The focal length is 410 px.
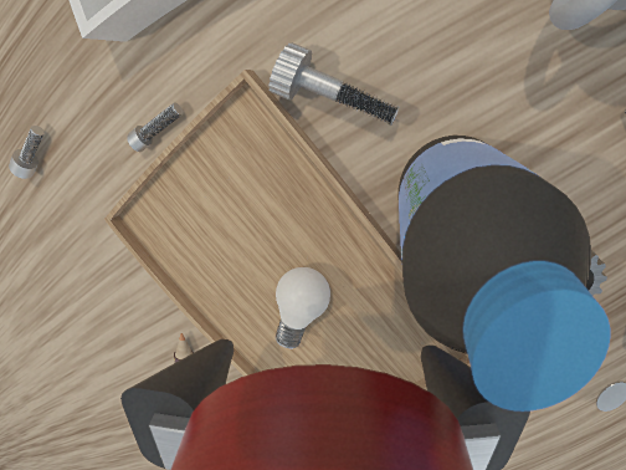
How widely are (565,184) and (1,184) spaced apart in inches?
13.94

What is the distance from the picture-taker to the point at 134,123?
203mm

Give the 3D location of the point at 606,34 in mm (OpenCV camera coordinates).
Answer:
(139, -95, 143)

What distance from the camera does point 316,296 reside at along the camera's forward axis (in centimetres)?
18.8

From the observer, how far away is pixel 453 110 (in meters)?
0.173

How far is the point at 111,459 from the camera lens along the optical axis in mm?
326

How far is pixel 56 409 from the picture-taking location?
0.316 metres

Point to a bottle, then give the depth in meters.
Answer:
(499,272), 0.079 meters

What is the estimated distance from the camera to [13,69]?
0.204 m

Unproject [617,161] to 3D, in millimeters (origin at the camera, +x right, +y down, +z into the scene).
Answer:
(152, -37, 163)

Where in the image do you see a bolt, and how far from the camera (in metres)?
(322, 83), 0.164 metres

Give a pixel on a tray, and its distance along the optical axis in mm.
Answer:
(262, 226), 206 mm

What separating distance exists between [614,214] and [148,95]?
0.251 meters

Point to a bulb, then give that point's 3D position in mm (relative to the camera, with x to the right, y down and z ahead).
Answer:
[299,304], at (-6, 32, 187)

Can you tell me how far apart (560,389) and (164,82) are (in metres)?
0.208

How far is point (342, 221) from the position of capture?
0.198 metres

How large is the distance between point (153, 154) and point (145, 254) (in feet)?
0.187

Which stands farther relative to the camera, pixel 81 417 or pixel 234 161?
pixel 81 417

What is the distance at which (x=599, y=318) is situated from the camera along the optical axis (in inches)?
2.54

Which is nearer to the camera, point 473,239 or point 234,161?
point 473,239

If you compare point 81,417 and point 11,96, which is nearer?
point 11,96
